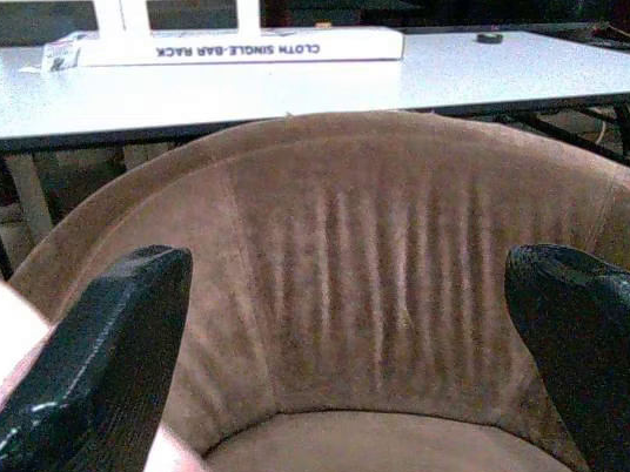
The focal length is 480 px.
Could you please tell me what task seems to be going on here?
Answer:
Unclear; the open gripper is facing an empty chair
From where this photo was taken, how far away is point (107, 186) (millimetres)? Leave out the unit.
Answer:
563
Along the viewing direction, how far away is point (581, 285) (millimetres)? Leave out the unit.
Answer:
76
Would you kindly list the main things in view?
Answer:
Chair, table, long printed box, gripper fingers
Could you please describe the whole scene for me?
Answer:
A brown, rounded chair with a velvety look and vertical creases in its backrest fills most of the view. Behind it is a white table with a long white box on it, and the printing on the box appears upside down. Two dark gripper fingers show at the left and right edges, with a pale, blurry shape at the lower left.
